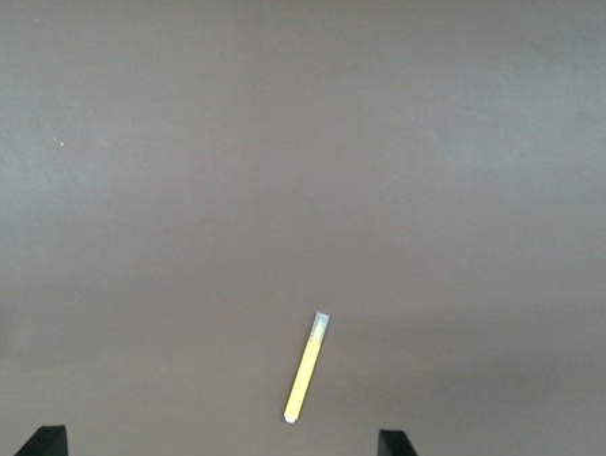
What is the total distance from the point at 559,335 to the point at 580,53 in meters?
0.34

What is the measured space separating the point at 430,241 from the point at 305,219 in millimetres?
152

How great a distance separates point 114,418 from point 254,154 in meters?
0.34

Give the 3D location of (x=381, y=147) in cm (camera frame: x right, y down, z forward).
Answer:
(9.0, -9.3, 62.5)

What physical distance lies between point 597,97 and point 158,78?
521 mm

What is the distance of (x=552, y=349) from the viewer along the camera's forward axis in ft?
2.17

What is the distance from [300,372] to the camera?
2.008ft

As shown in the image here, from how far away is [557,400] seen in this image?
0.66 metres

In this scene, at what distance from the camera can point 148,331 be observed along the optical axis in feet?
1.93

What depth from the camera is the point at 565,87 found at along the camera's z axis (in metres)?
0.66

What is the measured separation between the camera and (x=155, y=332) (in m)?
0.59

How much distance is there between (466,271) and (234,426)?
1.089ft

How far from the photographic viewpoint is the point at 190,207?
23.38 inches

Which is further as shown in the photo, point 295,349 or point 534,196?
point 534,196

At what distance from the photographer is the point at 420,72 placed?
63.0 centimetres

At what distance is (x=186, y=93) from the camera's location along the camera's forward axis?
1.939ft

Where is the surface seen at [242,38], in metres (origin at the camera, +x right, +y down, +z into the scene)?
(-0.069, -0.213, 0.600)

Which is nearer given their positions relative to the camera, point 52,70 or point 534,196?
point 52,70

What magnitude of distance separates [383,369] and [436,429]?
0.333 feet

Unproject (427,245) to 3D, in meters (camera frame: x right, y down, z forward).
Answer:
(0.146, 0.021, 0.635)

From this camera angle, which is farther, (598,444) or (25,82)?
(598,444)
